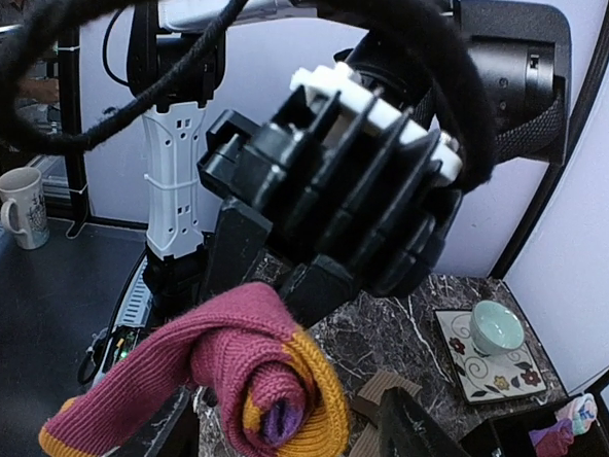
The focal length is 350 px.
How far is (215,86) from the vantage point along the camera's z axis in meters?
0.350

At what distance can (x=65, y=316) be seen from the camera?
45.7 cm

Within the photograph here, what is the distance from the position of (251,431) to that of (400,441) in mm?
38

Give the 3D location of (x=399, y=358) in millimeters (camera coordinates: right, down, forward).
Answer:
(160, 217, 550)

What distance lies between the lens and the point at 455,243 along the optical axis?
2.551 ft

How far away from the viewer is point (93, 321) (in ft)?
1.530

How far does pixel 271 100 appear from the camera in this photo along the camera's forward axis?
0.560 m

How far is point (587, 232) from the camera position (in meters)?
0.574

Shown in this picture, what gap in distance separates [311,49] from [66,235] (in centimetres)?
58.2

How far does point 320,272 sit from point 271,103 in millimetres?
502

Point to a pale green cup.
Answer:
(495,330)

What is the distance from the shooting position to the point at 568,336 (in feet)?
1.907

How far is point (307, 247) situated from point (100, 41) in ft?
1.918

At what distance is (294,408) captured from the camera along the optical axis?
84 mm

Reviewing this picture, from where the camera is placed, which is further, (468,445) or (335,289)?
(468,445)

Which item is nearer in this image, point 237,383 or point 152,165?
point 237,383

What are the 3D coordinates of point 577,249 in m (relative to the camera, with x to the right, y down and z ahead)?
(0.585, 0.045, 0.599)

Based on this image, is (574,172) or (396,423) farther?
(574,172)

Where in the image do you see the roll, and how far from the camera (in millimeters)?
(280,392), 80 millimeters
